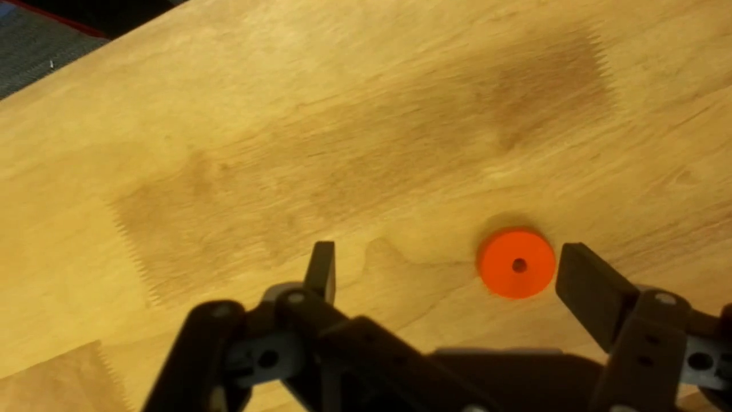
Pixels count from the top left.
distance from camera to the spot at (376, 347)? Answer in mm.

88 millimeters

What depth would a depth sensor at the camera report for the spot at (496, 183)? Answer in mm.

217 millimeters

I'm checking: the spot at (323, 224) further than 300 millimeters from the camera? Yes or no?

no

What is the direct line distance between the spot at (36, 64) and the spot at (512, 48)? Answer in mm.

1369 millimeters

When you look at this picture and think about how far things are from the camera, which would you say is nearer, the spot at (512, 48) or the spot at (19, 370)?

the spot at (512, 48)

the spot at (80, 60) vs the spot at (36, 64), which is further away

the spot at (36, 64)

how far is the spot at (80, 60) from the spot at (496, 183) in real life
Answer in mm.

237 millimeters

